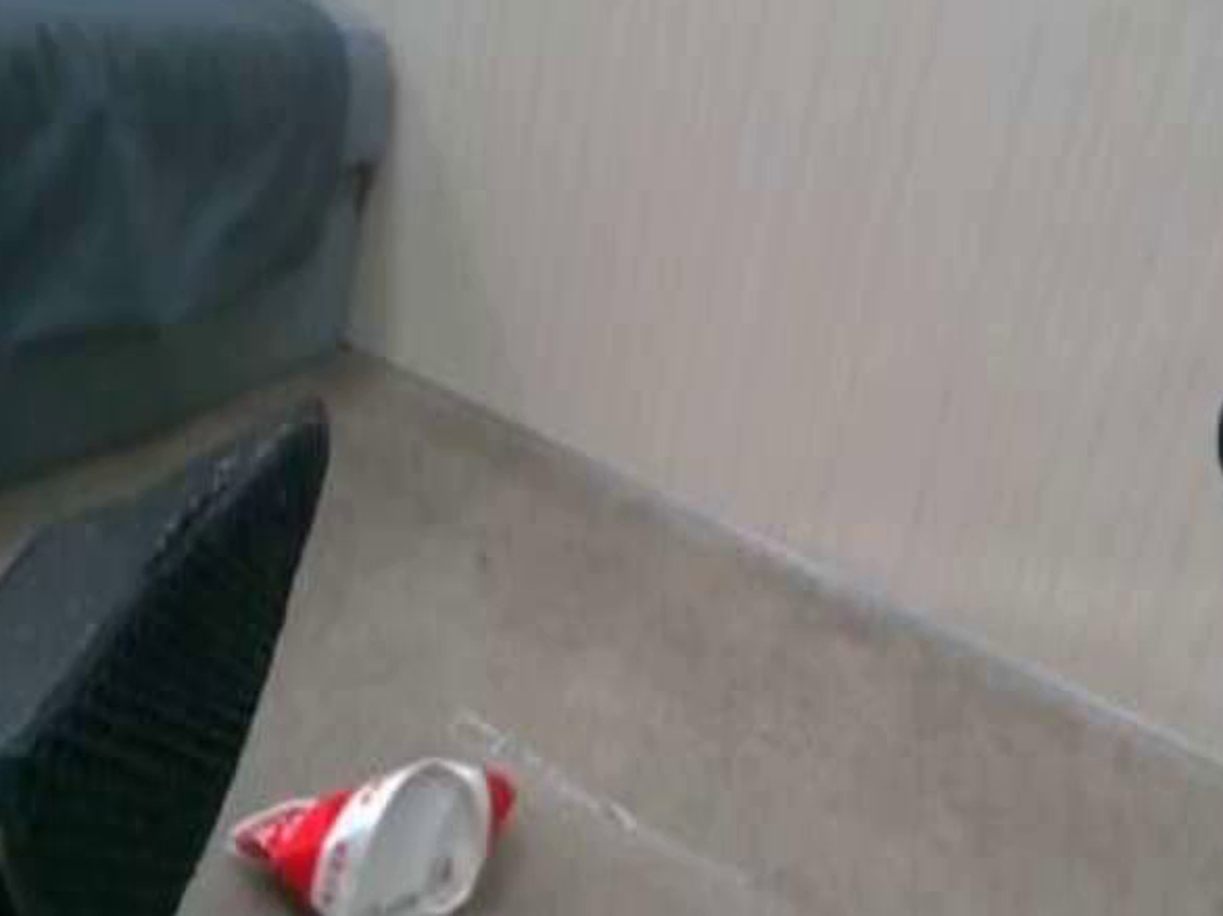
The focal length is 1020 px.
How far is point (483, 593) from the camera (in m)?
0.871
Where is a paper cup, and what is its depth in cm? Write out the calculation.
Location: (378, 844)
Opposite edges: (279, 886), (512, 813)
Apparent span = √((512 - 279)² + (886 - 813)²) = 244 px
Physical span ≈ 13.4 cm
Depth = focal length · physical span / apparent span = 1020 · 13.4 / 244 = 56.0 cm
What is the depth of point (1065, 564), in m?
1.002
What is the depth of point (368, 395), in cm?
111.0
